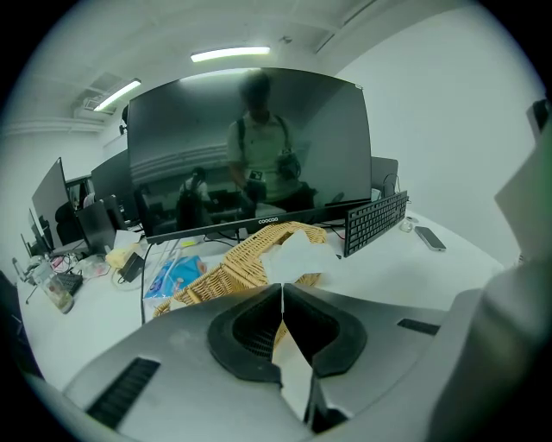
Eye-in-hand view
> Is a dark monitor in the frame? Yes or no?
yes
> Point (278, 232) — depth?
approx. 26.7 centimetres
